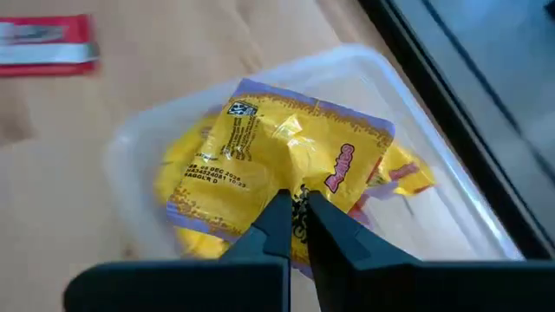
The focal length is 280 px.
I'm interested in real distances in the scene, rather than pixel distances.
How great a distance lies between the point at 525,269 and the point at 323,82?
0.776 feet

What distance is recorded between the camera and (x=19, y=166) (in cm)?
16.7

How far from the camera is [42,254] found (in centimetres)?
15.7

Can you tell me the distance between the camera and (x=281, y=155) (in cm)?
11.4

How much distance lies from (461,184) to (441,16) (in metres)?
0.206

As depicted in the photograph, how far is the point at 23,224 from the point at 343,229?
184 millimetres

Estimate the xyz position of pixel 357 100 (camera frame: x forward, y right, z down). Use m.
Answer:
(0.262, 0.075, -0.053)

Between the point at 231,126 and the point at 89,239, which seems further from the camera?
the point at 89,239

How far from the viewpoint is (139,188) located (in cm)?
18.2

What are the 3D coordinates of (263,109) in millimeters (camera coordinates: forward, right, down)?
(126, -6, -21)

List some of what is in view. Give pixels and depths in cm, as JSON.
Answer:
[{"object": "yellow square packet", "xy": [286, 160], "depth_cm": 11.3}]

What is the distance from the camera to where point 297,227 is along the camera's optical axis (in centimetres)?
9.5

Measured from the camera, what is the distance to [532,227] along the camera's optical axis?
25.8cm

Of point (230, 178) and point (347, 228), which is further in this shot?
point (230, 178)

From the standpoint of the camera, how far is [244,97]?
131mm

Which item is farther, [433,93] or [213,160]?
[433,93]

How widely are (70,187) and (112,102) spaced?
63 mm

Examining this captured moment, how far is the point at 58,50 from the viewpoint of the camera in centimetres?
19.5
